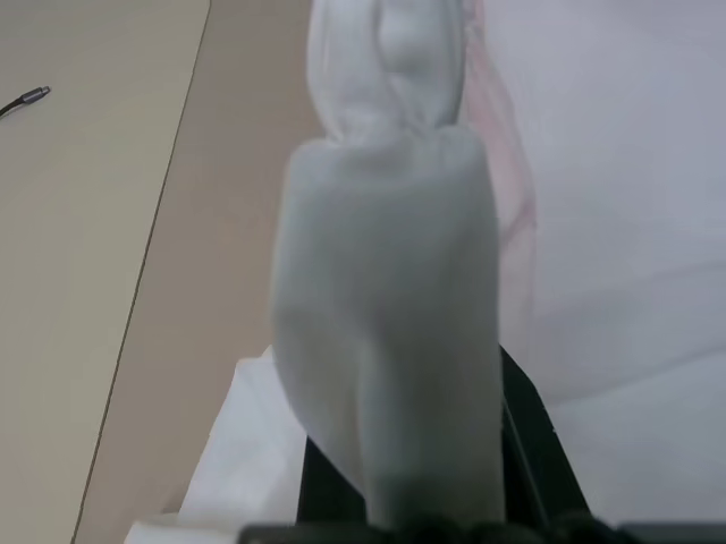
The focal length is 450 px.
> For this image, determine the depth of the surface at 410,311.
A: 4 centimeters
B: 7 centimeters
B
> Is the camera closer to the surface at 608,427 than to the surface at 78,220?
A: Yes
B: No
A
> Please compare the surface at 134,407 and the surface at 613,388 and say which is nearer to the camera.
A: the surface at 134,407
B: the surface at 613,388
B
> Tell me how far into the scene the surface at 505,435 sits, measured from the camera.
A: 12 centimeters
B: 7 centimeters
B
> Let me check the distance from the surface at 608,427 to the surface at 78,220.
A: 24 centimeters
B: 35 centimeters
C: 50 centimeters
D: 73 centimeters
B
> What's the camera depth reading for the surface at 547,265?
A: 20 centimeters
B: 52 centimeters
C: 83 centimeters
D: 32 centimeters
A
